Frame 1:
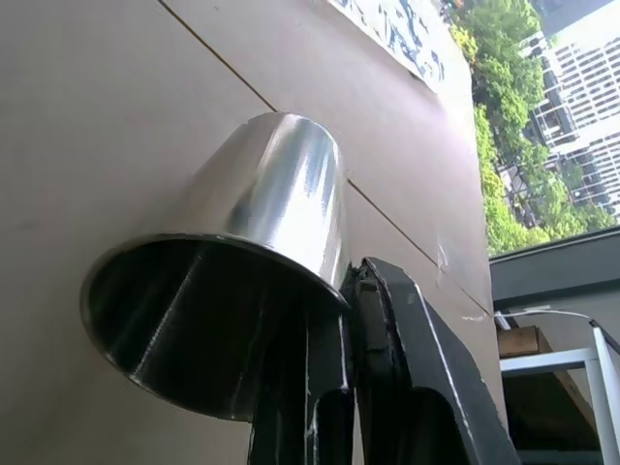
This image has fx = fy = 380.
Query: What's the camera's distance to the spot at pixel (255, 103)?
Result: 195 mm.
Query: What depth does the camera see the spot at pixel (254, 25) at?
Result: 215 mm.
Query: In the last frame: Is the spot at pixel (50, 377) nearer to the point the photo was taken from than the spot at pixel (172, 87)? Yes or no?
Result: Yes.
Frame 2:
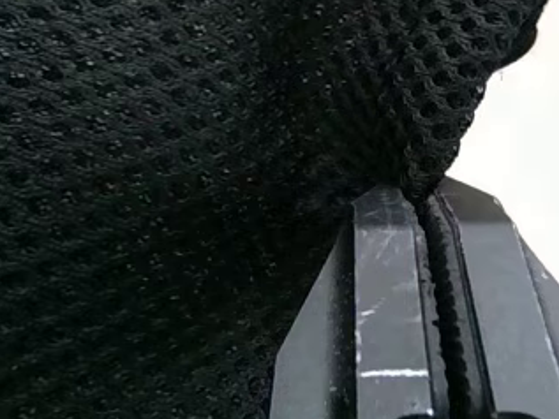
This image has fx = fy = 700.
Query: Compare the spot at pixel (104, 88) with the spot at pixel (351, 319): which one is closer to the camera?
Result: The spot at pixel (351, 319).
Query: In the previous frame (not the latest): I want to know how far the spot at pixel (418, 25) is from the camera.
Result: 452 mm.
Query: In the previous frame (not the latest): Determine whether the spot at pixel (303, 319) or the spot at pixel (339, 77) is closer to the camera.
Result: The spot at pixel (303, 319).
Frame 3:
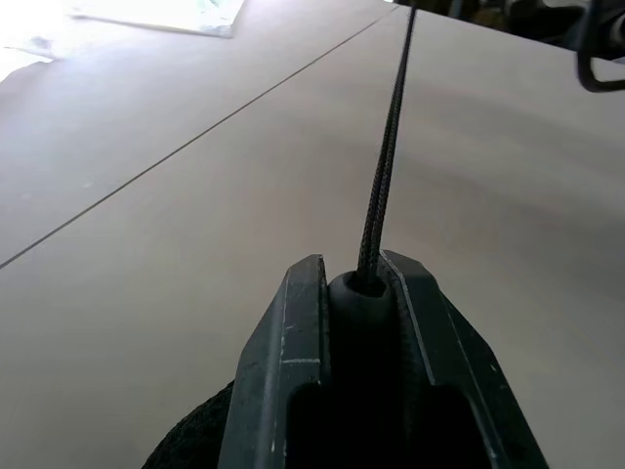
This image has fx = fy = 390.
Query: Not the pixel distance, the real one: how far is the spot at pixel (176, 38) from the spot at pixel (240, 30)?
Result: 64 mm.
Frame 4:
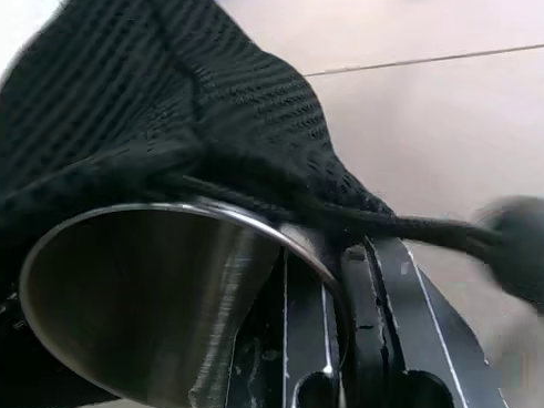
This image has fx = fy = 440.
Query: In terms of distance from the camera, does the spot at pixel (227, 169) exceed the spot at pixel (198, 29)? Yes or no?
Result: No.
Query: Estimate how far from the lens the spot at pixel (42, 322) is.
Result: 83 mm.
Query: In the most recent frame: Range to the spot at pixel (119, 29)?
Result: 90 mm.
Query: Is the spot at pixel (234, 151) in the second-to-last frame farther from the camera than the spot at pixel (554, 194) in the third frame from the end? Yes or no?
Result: Yes.
